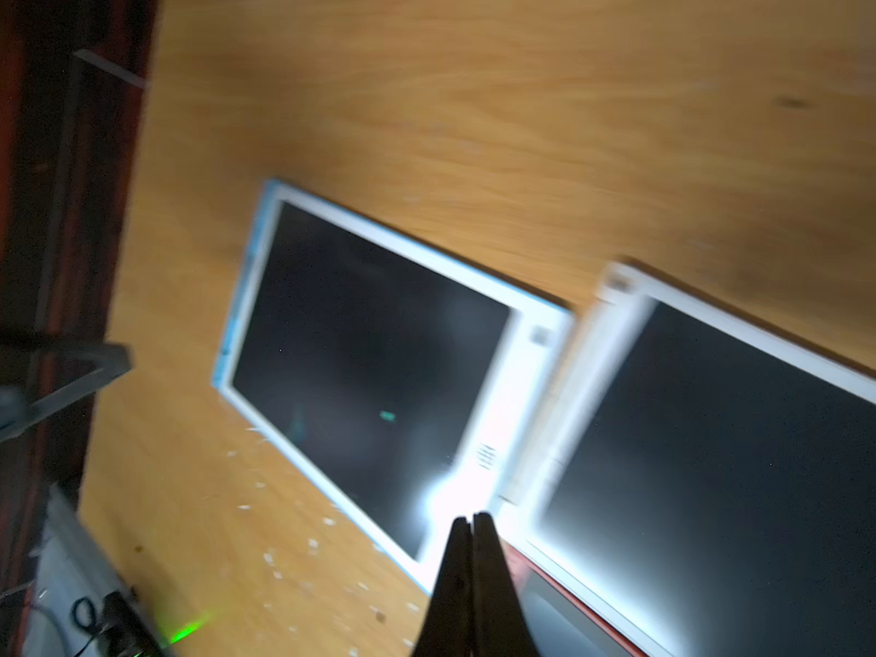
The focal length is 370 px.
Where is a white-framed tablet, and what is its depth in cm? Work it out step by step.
Position in the image: (387, 357)
Edge pixels: (317, 486), (424, 243)
Size in the image = √((424 − 317)² + (486 − 243)²) = 266 px
True size ≈ 18.6 cm
Depth = focal length × true size / size in the image = 370 × 18.6 / 266 = 25.9 cm
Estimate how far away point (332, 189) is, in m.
0.28
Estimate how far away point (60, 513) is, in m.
0.49
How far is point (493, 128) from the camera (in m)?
0.22
